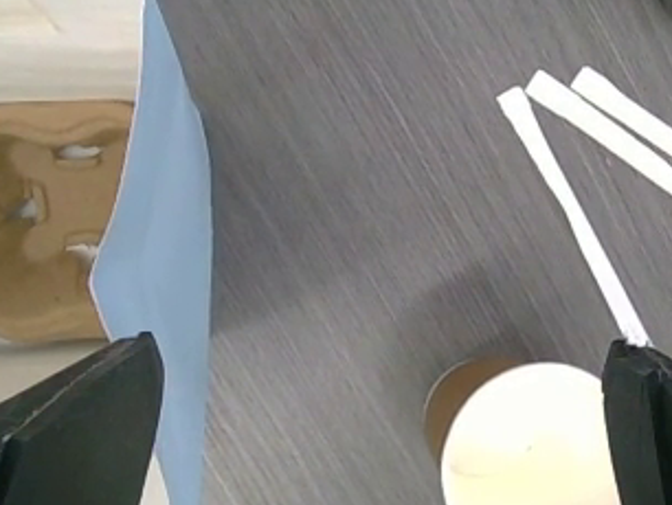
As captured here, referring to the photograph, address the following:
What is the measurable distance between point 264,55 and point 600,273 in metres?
0.207

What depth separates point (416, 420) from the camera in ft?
1.458

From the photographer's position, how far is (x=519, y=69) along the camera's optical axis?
1.442 feet

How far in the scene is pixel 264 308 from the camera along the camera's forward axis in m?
0.430

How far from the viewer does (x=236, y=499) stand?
434 millimetres

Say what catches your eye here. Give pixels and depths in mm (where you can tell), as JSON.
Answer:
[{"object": "bag", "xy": [185, 282]}, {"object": "open cup", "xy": [532, 464], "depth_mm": 355}]

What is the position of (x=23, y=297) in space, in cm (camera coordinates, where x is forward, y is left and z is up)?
(37.7, 13.3, -1.9)

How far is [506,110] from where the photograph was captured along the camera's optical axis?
0.438 m

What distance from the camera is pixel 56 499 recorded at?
0.353ft

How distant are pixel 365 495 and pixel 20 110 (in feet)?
0.811

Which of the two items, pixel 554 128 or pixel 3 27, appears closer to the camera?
pixel 3 27

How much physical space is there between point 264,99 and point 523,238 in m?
0.150

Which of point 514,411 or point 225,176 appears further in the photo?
point 225,176

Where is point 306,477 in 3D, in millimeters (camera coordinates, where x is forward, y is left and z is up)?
(438, 15, -114)

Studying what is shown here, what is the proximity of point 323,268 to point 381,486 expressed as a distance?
11.7 cm

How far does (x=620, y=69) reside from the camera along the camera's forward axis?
1.465 feet

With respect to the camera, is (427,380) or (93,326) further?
(427,380)

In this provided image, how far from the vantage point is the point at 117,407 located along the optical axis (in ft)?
0.424
